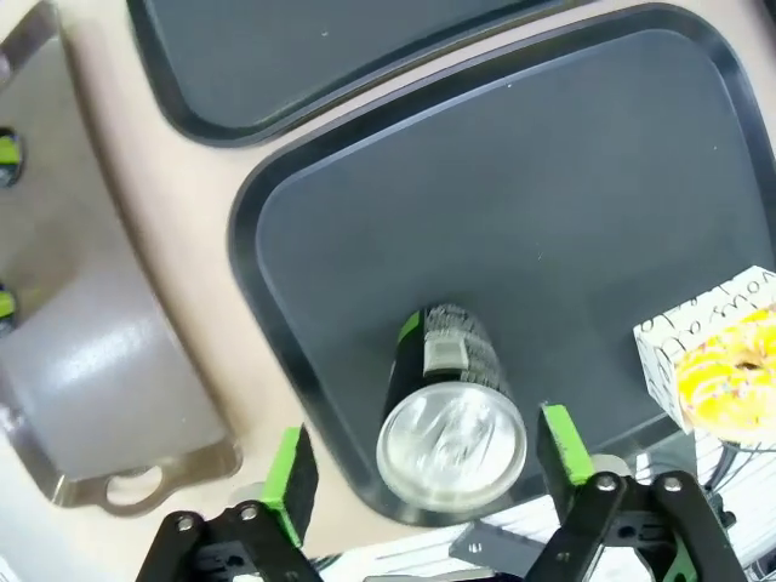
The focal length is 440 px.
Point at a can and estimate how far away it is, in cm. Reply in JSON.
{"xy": [454, 439], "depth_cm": 14.4}
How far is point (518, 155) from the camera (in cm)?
22.2
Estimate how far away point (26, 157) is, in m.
0.249
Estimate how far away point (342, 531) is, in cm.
30.1
